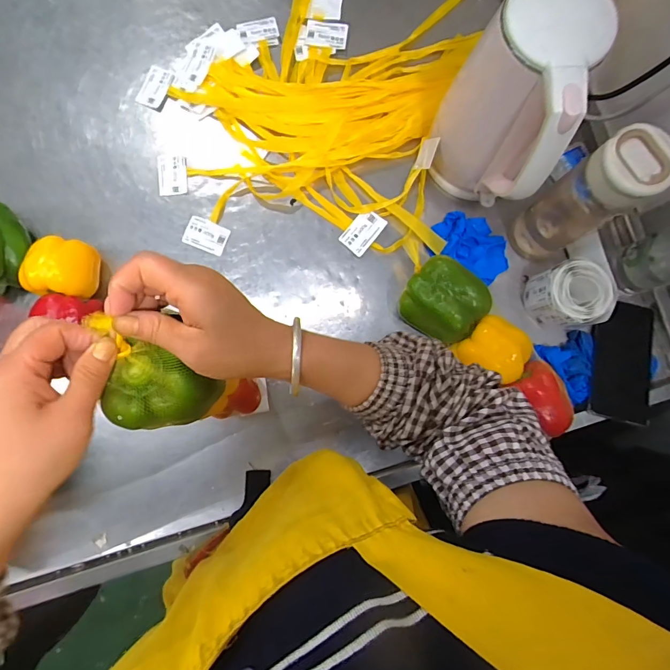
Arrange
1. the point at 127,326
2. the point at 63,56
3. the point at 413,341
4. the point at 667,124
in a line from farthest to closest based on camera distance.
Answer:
the point at 63,56, the point at 667,124, the point at 413,341, the point at 127,326

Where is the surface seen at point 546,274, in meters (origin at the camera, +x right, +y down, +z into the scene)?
(0.276, -0.078, 0.510)

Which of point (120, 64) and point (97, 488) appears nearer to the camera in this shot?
point (97, 488)

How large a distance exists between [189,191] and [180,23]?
278 mm

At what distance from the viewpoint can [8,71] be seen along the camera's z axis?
1.888 ft

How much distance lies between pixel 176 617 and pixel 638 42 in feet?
2.241

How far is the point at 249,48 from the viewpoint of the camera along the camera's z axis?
583mm

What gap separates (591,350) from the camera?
54.0 centimetres

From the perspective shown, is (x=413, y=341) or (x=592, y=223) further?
(x=592, y=223)

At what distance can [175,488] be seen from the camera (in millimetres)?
522

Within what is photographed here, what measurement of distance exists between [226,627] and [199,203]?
511mm

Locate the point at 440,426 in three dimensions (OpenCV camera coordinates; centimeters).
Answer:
(8.7, 7.6, 32.3)

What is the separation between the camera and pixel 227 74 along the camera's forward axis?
1.853 feet

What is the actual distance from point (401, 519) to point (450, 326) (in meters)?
0.269

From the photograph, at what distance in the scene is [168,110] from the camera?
0.574m

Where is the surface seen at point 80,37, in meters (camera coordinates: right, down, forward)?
(-0.383, -0.447, 0.589)

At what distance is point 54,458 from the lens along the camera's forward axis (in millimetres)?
238

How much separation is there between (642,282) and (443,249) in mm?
266

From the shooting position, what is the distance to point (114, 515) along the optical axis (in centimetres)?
51.4

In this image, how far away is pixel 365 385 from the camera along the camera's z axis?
31.8 cm

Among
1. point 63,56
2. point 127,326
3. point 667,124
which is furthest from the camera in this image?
point 63,56

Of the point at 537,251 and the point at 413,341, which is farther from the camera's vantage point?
the point at 537,251

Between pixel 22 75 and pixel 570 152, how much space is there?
2.648ft
